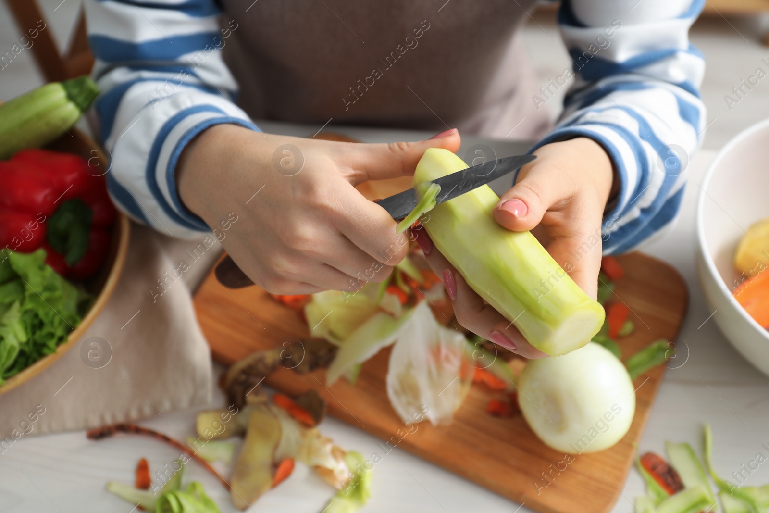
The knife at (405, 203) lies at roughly 0.40 m from the camera.
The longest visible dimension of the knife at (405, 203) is 0.18 m.
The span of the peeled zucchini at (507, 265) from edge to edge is 0.04 m.
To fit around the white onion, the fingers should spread 0.08 m.
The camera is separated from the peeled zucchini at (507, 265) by 0.37 m.
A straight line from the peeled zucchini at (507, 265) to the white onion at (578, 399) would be 0.14 m long.
